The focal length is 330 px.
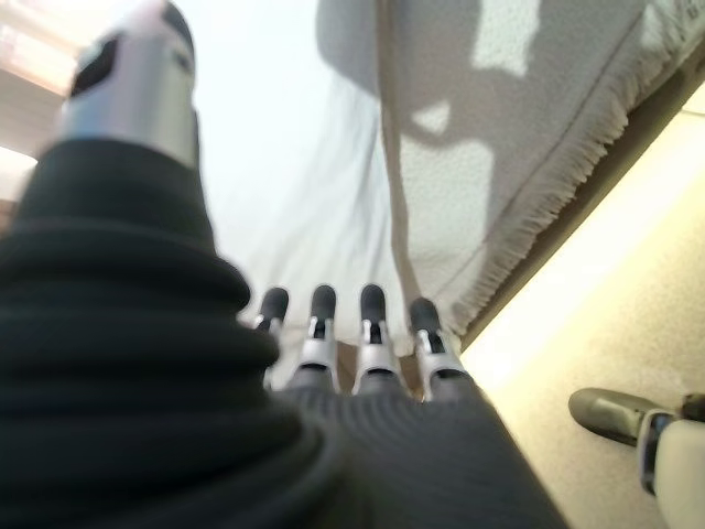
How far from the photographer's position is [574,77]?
0.32 meters

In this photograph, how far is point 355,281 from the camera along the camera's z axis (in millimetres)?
353

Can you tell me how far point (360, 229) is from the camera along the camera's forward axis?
343 millimetres

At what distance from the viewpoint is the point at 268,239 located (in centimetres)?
37.1

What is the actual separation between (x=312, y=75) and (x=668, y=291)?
1.762 feet

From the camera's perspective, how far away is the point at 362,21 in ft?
1.08

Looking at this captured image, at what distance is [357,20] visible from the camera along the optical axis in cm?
33.1

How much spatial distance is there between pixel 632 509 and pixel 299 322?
0.47 meters

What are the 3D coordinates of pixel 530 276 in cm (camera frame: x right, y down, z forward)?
(28.2, 1.0, 45.3)

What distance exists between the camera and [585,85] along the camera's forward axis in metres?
0.32

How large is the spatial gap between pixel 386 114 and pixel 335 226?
12.2 centimetres

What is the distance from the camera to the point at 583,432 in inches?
18.03

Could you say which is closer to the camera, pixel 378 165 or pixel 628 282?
pixel 378 165

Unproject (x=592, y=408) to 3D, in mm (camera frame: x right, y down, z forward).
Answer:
(366, 191, 449)

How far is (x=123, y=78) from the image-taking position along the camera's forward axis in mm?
72

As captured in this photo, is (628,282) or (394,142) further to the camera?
(628,282)

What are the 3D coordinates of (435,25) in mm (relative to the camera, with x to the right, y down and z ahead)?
(110, -238, 324)

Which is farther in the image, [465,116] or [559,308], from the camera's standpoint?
[559,308]

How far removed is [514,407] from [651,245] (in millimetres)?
306

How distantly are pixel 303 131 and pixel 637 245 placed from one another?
19.67 inches

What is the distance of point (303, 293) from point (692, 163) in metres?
0.56
